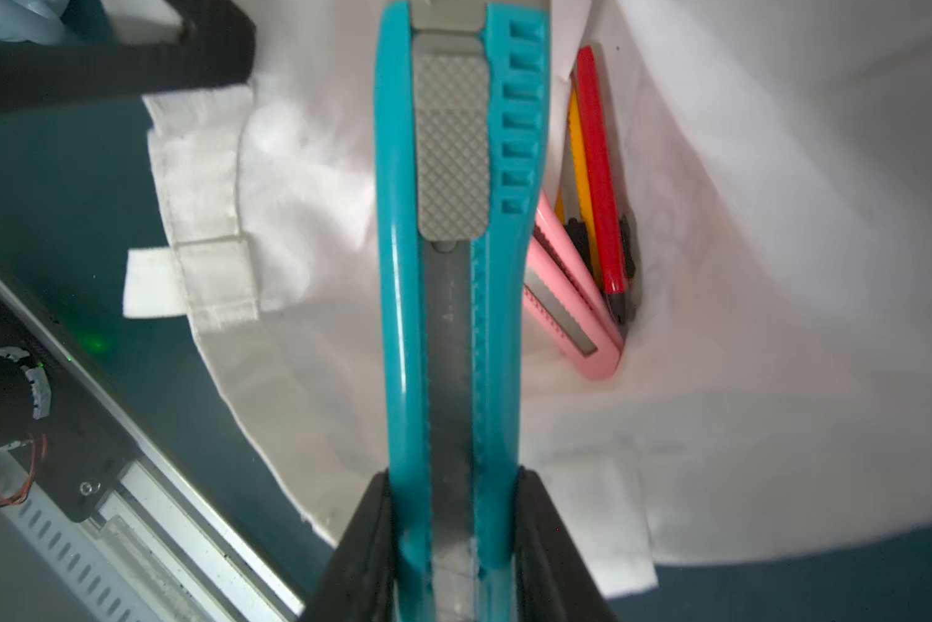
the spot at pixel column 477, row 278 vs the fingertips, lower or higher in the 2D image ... higher
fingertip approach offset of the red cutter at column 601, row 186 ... 7.4 inches
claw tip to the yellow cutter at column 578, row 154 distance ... 8.7 inches
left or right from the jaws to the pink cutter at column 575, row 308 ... right
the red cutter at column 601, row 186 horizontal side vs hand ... right
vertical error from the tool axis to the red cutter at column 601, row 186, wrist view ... 0.5 inches up
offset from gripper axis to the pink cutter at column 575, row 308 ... 3.0 inches right, 1.6 inches down
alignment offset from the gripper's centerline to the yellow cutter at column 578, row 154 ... 3.3 inches right, 1.1 inches up
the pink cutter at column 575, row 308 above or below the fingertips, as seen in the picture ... above
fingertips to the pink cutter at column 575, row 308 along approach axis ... 5.5 inches
